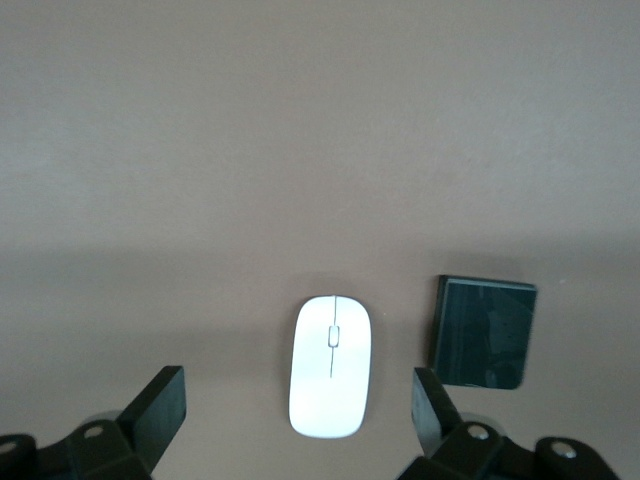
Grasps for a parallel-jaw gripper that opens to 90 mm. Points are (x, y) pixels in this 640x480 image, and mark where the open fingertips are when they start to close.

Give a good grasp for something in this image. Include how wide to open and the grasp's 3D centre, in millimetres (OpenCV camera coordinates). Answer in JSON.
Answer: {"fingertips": [[278, 362], [379, 365]], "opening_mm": 78, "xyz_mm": [5, 92, 298]}

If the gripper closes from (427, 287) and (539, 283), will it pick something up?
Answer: Yes

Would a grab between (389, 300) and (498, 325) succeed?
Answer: No

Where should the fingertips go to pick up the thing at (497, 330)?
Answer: [[422, 324], [533, 335]]

